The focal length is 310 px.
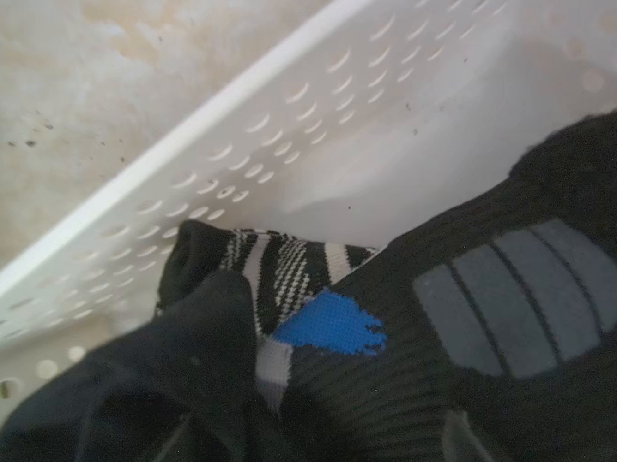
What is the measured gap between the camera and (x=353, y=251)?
0.137 metres

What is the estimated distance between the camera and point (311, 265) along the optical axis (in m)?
0.136

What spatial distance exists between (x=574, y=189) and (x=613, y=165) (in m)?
0.012

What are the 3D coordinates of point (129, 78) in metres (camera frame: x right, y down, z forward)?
(-0.098, -0.078, 0.180)

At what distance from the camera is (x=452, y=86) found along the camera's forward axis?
0.144 meters

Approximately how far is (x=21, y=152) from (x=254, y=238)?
6.20 inches

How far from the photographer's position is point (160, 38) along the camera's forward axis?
0.176 metres

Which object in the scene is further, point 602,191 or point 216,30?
point 216,30

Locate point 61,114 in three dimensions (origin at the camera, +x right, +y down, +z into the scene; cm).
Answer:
(-14.0, -6.2, 18.7)

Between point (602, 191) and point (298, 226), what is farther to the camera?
point (298, 226)

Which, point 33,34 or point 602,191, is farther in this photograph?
point 33,34

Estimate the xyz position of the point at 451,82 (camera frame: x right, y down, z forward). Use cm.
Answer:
(6.7, -6.4, 14.4)

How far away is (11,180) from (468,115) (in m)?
0.256

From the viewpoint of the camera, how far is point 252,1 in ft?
0.545

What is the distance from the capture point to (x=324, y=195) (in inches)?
6.35

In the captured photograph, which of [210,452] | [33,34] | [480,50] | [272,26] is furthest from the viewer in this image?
[33,34]

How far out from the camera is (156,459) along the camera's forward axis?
73 mm

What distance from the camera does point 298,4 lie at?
0.162 m

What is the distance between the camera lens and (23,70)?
190 mm

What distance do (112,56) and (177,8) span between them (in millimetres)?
44

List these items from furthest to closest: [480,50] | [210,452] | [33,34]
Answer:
[33,34] → [480,50] → [210,452]

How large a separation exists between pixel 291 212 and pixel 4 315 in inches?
4.52

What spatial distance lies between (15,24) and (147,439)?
22.7 centimetres
